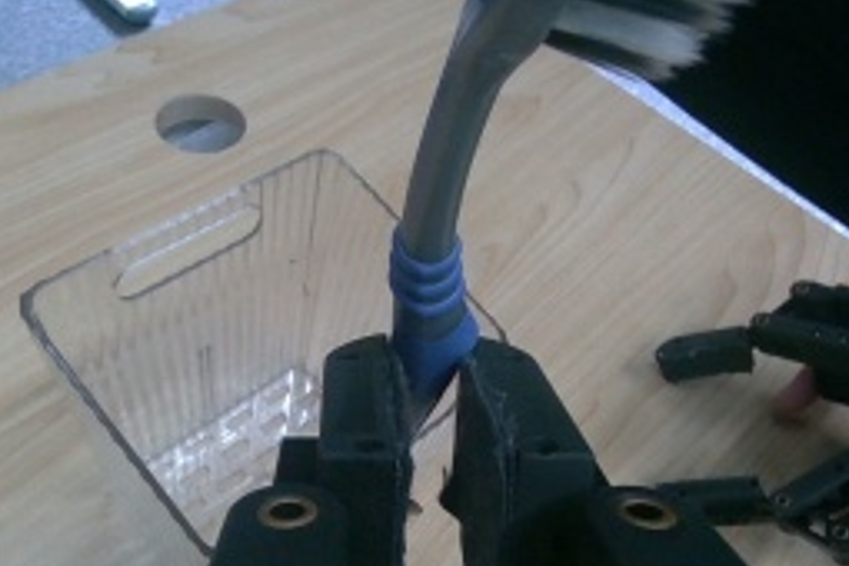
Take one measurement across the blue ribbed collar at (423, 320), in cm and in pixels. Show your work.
Physical size ≈ 1.1 cm
Edge pixels: (395, 327), (470, 311)
Apparent size = √((470 - 395)² + (327 - 311)²) = 77 px
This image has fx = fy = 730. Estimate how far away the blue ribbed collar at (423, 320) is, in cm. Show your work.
Distance from the camera = focal length · physical size / apparent size = 730 · 1.1 / 77 = 10.4 cm
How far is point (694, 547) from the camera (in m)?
0.07
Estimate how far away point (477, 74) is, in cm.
7.7
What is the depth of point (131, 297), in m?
0.22
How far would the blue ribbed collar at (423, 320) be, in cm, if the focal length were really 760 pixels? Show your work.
Distance from the camera = focal length · physical size / apparent size = 760 · 1.1 / 77 = 10.9 cm
